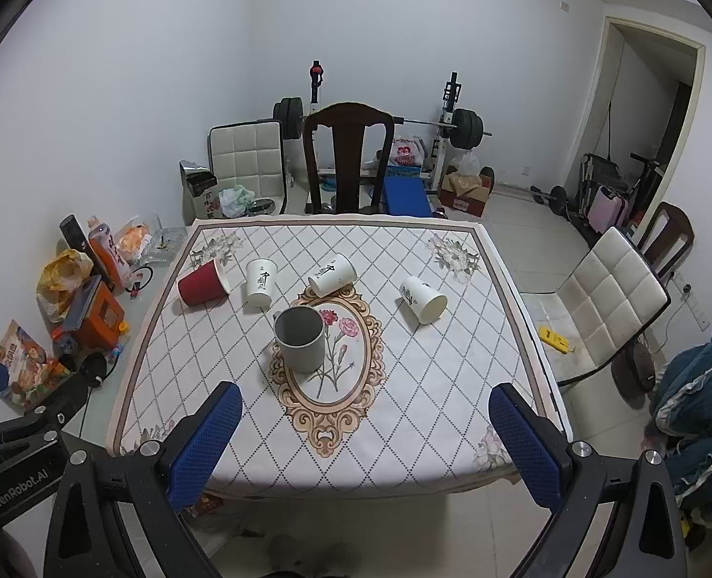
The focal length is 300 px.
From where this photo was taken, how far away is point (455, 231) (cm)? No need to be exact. ~84 cm.
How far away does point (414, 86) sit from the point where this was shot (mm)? ~1913 mm.
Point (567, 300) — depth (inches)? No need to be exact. ~40 in.
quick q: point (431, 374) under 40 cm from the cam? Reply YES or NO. NO.
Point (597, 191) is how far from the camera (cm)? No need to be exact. ~203 cm.
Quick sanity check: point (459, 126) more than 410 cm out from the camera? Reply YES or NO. NO.
